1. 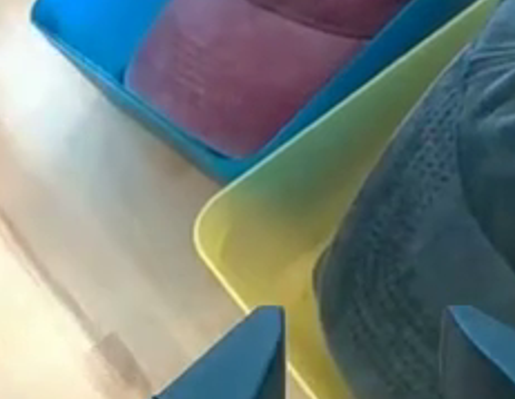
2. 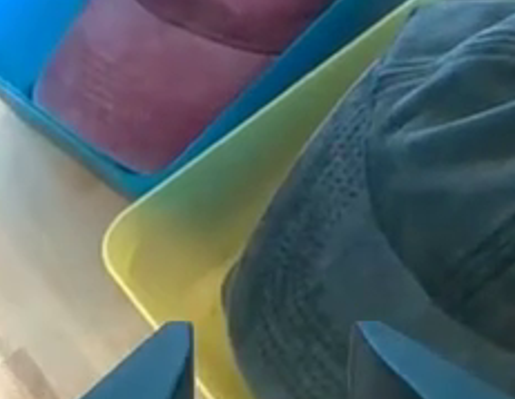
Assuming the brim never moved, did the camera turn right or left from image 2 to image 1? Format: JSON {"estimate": "left"}
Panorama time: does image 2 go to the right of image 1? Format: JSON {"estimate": "yes"}
